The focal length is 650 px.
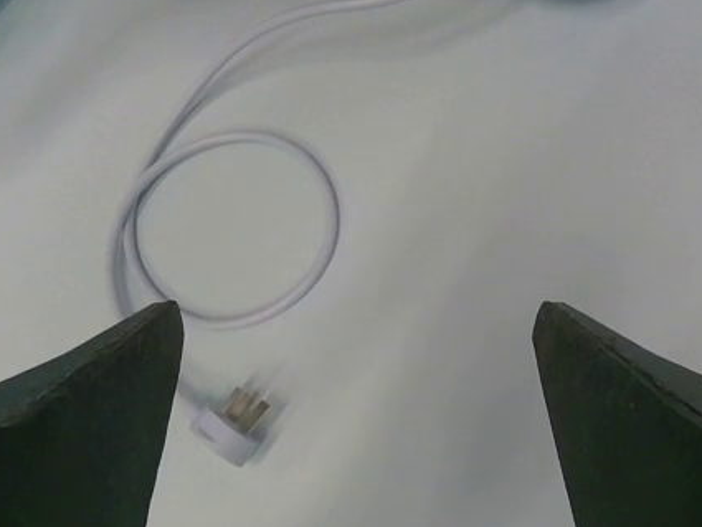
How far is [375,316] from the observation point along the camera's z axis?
1.227ft

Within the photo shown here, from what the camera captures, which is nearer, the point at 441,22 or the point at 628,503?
the point at 628,503

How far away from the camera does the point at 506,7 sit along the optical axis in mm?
420

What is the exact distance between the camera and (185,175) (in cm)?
43.7

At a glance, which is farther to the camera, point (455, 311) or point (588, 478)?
point (455, 311)

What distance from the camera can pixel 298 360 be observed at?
14.83 inches

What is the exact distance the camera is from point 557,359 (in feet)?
0.446

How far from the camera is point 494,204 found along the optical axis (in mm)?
379

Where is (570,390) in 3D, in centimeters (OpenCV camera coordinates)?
(4.4, 2.6, 12.8)

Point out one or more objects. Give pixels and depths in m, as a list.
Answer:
- loose plug (237, 425): 0.366 m

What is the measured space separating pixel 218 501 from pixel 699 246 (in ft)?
0.984

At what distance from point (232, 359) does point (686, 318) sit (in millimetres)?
254

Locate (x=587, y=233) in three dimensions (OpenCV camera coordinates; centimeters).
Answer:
(13.2, -1.7, 36.1)

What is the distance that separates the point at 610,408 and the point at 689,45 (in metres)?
0.351

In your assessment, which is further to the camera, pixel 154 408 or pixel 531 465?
pixel 531 465

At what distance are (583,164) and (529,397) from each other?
139mm

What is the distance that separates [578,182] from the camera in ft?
1.219

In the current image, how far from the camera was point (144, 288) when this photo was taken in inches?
16.41
